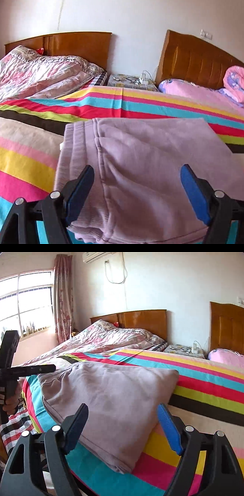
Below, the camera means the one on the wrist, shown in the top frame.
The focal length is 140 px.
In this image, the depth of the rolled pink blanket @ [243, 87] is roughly 106.9 centimeters.
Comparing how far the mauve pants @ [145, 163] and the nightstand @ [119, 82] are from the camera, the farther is the nightstand.
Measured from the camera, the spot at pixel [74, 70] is 116.7 centimeters away.
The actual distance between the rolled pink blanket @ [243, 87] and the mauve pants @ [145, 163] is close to 166.7 centimeters.
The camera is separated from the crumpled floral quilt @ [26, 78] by 102.7 centimeters.
